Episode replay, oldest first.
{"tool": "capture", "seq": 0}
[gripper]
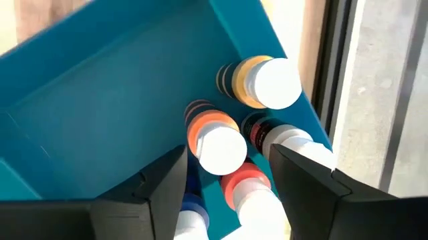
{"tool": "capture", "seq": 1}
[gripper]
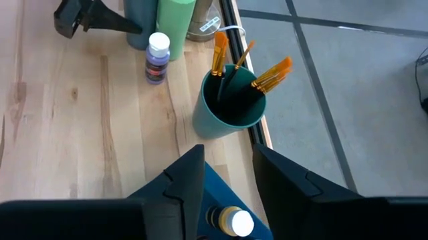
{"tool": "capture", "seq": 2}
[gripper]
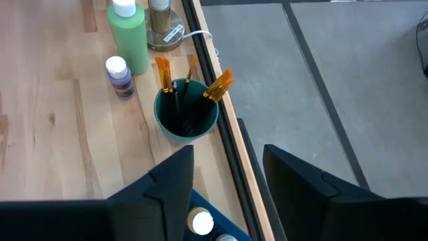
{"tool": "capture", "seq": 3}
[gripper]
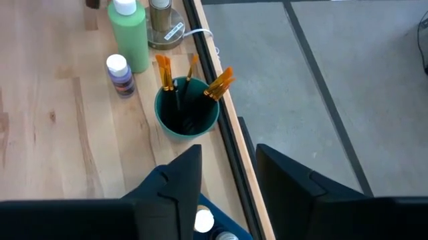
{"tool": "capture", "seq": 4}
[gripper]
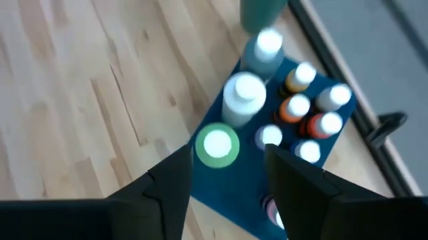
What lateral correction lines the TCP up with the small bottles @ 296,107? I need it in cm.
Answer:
9.8 cm right.
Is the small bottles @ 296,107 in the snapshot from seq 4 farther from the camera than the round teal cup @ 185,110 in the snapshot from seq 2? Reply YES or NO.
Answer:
NO.
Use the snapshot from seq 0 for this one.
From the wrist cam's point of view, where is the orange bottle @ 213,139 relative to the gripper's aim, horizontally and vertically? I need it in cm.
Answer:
1.1 cm left, 0.5 cm up.
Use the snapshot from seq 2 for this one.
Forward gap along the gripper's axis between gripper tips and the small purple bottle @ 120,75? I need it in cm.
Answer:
Around 22.7 cm.
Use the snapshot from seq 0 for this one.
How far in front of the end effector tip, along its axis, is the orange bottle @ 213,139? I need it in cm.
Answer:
Around 1.0 cm.
